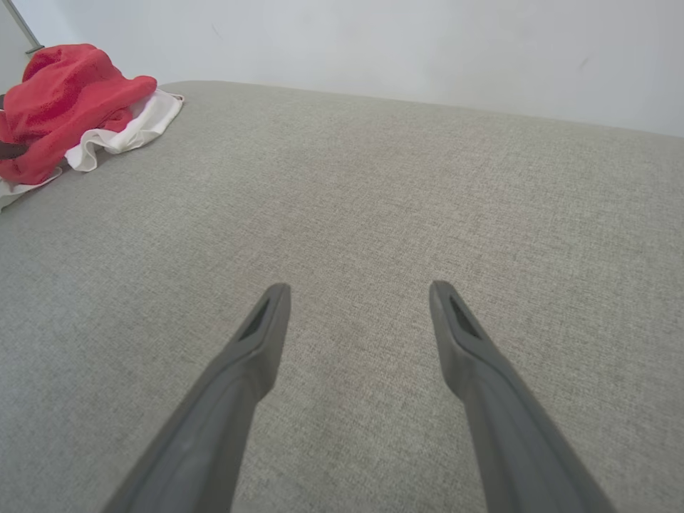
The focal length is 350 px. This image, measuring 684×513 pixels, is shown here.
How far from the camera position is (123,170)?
316mm

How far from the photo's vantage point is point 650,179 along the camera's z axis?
0.642ft

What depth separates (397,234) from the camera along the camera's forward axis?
0.643 feet

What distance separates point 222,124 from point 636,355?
14.38 inches

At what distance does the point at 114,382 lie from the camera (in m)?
0.170

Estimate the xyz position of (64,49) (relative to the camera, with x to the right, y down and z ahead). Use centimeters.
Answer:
(-28.6, -21.3, 38.0)

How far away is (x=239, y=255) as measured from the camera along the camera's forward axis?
0.208 m

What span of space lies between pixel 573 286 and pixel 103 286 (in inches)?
10.22

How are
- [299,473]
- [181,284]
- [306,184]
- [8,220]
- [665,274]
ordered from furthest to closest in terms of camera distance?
[8,220] > [306,184] > [181,284] > [665,274] > [299,473]

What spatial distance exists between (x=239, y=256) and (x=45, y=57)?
14.84 inches

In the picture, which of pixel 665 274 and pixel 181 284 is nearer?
pixel 665 274

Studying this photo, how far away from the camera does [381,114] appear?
1.046 ft

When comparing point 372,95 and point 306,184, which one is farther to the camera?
point 372,95

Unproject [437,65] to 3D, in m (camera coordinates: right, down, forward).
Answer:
(0.126, -0.252, 0.460)

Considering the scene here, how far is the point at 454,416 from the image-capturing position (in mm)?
124

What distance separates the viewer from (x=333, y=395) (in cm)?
14.0

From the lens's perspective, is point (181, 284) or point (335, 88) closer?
point (181, 284)

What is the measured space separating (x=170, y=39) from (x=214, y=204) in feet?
2.178

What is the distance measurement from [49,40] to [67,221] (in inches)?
37.18

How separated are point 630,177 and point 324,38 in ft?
1.559

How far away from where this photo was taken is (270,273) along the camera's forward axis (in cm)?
19.3

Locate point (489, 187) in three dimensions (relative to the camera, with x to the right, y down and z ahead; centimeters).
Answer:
(9.3, -4.4, 21.3)

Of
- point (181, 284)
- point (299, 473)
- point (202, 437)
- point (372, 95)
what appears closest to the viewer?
point (202, 437)
